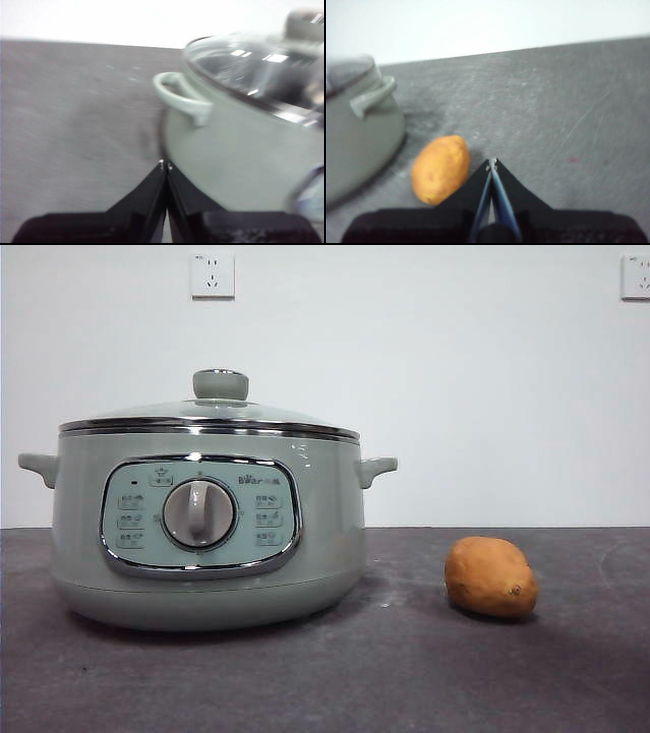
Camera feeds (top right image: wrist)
> So if I just push forward from here, do I pass within 40 mm of the potato at (440, 168)? (Y/N)
N.
> Which way, and how far, should the hand shift sideways to be centered on the pot at (359, 126)?
Left by 168 mm.
